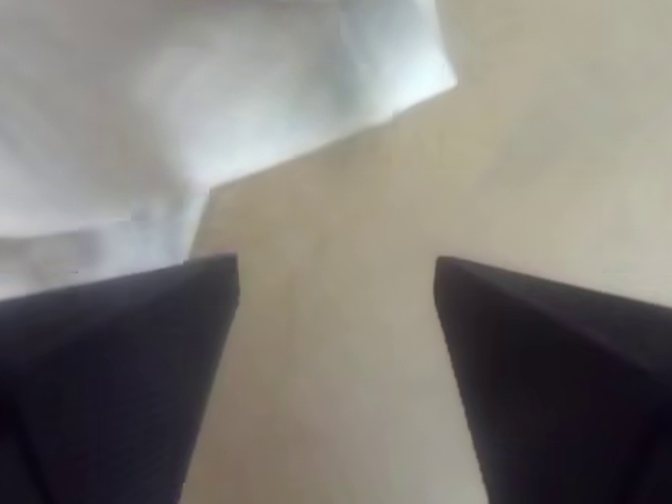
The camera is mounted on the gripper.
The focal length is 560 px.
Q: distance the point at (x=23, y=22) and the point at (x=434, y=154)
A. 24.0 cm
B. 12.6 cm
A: B
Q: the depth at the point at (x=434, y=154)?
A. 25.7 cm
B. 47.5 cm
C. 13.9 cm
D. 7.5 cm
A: C
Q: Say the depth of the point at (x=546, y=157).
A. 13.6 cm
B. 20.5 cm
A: A
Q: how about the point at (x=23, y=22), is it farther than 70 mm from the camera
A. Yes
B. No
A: A
